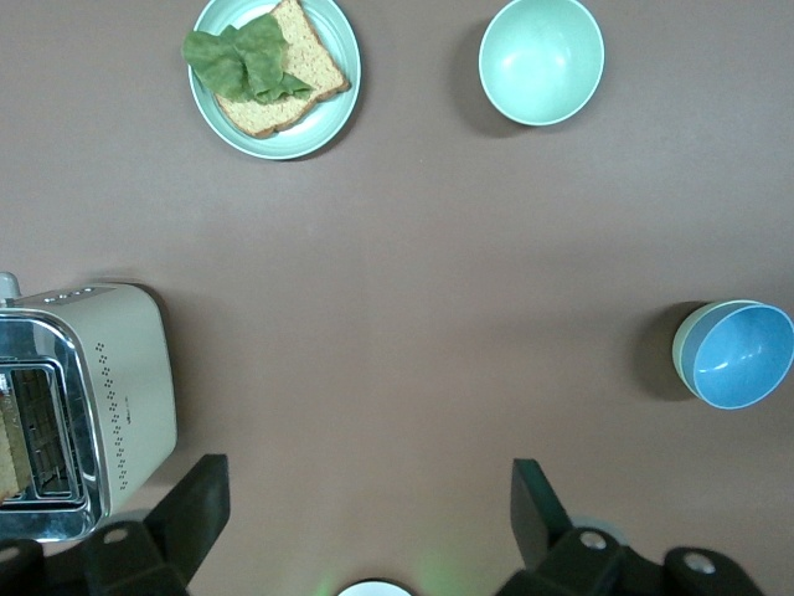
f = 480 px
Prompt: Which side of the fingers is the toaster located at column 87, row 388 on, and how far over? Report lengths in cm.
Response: left 30.0 cm

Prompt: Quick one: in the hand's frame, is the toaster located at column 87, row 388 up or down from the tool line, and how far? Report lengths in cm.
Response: down 4.8 cm

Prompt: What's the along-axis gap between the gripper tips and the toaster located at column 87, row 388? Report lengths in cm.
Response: 30.4 cm

